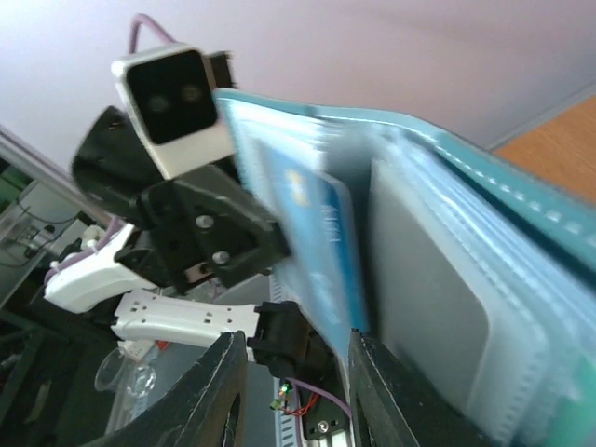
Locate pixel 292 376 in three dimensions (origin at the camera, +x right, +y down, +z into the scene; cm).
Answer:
(-0.3, 21.1, 49.5)

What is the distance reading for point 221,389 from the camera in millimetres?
67

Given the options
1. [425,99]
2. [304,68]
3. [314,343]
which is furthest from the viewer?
[425,99]

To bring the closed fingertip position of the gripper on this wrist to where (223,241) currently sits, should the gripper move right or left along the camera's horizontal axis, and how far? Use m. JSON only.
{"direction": "left", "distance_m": 0.038}

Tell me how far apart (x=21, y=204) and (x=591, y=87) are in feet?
3.618

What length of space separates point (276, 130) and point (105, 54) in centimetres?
55.4

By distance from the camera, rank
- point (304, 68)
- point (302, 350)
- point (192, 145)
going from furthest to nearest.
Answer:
point (304, 68)
point (302, 350)
point (192, 145)

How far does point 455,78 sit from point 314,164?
0.611 metres

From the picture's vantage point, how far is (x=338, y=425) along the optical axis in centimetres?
48.5

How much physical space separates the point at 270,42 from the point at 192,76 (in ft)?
1.342

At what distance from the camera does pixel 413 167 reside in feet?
0.251

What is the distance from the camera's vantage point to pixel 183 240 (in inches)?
8.28

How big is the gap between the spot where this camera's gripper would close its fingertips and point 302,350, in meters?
0.404

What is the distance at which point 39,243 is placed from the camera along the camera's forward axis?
787mm

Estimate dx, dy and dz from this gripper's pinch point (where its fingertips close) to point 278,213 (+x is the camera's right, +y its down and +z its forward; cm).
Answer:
(-0.7, -3.7, 4.6)

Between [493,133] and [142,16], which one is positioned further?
[493,133]

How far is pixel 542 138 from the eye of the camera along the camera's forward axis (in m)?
0.575

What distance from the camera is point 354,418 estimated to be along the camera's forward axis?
8.8 centimetres

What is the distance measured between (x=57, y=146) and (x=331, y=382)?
595 millimetres

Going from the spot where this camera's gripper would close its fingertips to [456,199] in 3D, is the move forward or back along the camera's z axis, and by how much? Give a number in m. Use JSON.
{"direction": "back", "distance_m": 0.027}

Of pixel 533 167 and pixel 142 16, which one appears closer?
pixel 142 16

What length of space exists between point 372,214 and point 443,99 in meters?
0.612

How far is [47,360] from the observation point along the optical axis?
106.25 inches

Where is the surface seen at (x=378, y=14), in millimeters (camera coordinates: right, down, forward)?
(122, -303, 532)

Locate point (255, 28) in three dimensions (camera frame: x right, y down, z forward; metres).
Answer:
(-0.058, -0.282, 0.532)

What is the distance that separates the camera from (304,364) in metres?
0.498

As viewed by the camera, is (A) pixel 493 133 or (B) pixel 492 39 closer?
(B) pixel 492 39
